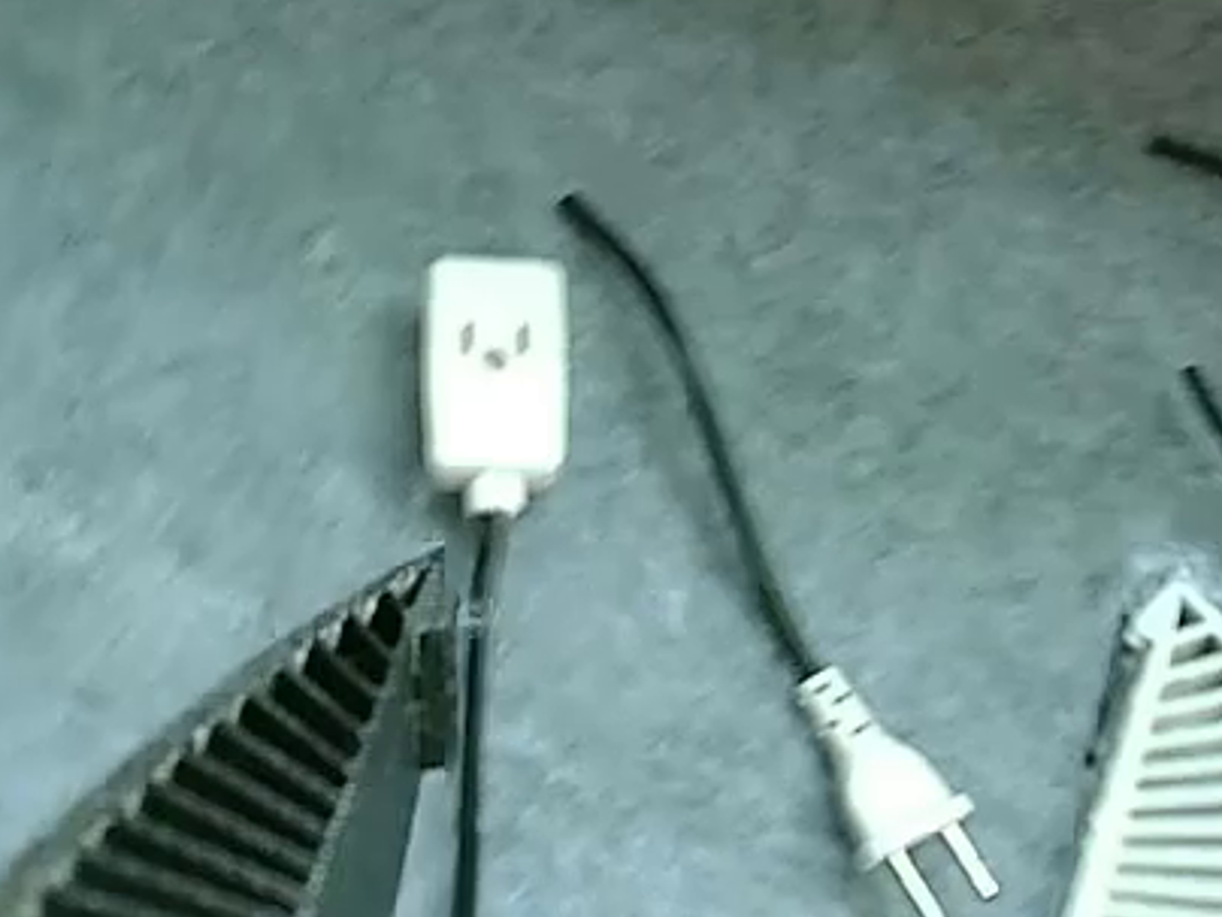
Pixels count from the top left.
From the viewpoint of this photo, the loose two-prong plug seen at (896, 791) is 26.9 centimeters away.
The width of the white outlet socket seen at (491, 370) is 3.0 centimeters.
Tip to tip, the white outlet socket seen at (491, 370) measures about 5.3 centimeters.
